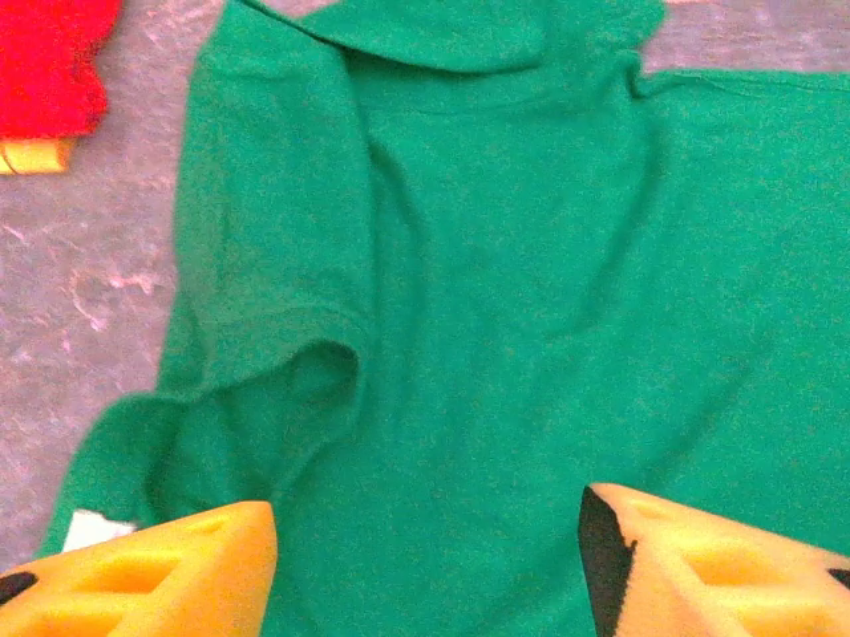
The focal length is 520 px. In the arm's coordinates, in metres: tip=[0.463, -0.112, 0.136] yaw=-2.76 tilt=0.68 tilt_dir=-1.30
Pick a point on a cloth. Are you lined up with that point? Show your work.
Cloth: at (533, 292)
Where the gripper would land if lowered vertically: (402, 473)
Gap right in the picture ≈ 0.057 m
Gap up in the picture ≈ 0.075 m
Picture right, in the arm's axes = (cos(yaw), sin(yaw)) = (cos(-2.76), sin(-2.76)) = (-0.928, -0.372)
Picture up, in the arm's axes = (-sin(yaw), cos(yaw)) = (0.372, -0.928)
Move = gap right * picture right + gap up * picture up = 0.057 * (-0.928, -0.372) + 0.075 * (0.372, -0.928) = (-0.025, -0.091) m
New position = tip + move = (0.463, -0.112) + (-0.025, -0.091) = (0.438, -0.203) m
Length of the move = sqrt((-0.025)^2 + (-0.091)^2) = 0.094 m
Lined up (within 0.02 m)? 0.094 >= 0.02, so no
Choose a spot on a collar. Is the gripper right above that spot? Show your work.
Collar: at (438, 40)
Where the gripper would land if lowered vertically: (402, 473)
Gap right in the picture ≈ 0.019 m
Gap up in the picture ≈ 0.199 m
Picture right, in the arm's axes = (cos(yaw), sin(yaw)) = (cos(-2.76), sin(-2.76)) = (-0.928, -0.372)
Picture up, in the arm's axes = (-sin(yaw), cos(yaw)) = (0.372, -0.928)
Move = gap right * picture right + gap up * picture up = 0.019 * (-0.928, -0.372) + 0.199 * (0.372, -0.928) = (0.056, -0.192) m
New position = tip + move = (0.463, -0.112) + (0.056, -0.192) = (0.519, -0.304) m
Length of the move = sqrt(0.056^2 + (-0.192)^2) = 0.200 m
Lined up (within 0.02 m)? 0.200 >= 0.02, so no
